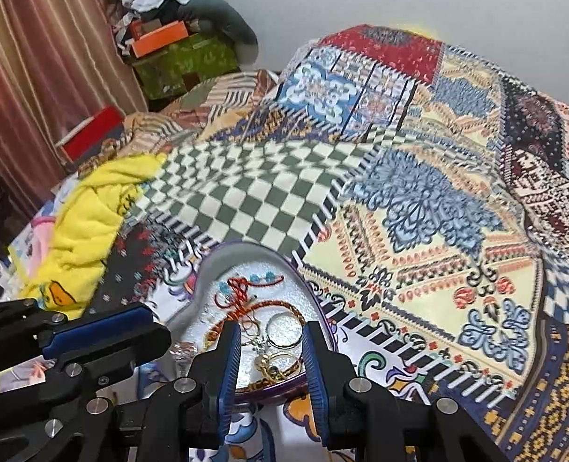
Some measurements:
Of point (331,262) and point (99,384), the camera is closer to point (99,384).
Relative to the camera, point (403,344) sits at a depth of 14.9 cm.
The Euclidean distance from point (172,182) to point (403,344) measures 30.3 cm.
Seen from the camera, point (323,151) lies at a depth of 25.2 cm.
Measured from the camera, the closer of point (265,379) and point (172,182) is point (265,379).
From point (265,379) to point (175,125) it is 85.8 cm.
